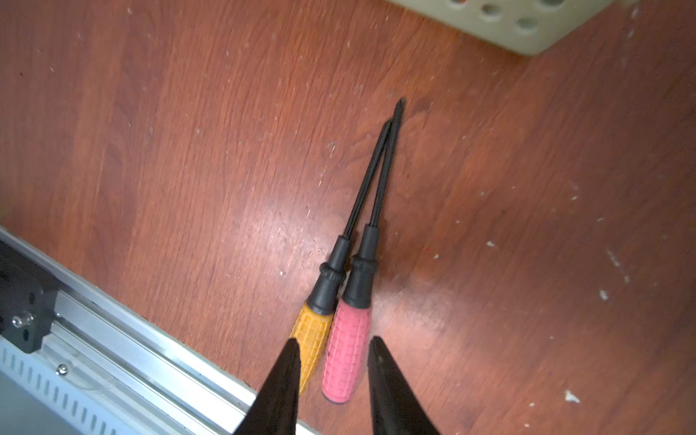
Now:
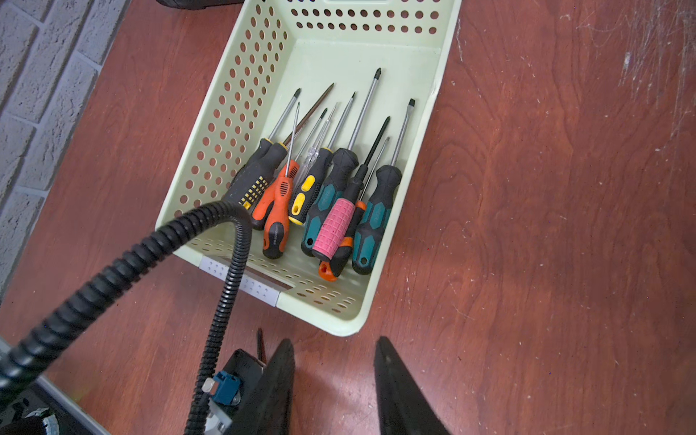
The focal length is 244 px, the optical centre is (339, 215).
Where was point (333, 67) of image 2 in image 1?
out of view
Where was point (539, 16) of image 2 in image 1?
out of view
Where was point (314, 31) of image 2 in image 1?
out of view
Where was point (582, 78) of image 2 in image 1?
out of view
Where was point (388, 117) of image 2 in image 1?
out of view
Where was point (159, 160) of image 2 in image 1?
out of view
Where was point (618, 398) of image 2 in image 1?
out of view
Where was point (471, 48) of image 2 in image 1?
out of view
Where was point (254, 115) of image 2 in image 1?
out of view
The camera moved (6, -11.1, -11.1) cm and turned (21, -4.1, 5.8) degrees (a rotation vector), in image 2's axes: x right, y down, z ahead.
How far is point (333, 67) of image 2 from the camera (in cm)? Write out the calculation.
Same point in image 1: out of view, so can't triangulate
Depth by eye ≈ 30.6 cm
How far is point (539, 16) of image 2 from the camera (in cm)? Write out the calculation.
Same point in image 1: out of view, so can't triangulate
Depth by eye ≈ 25.2 cm
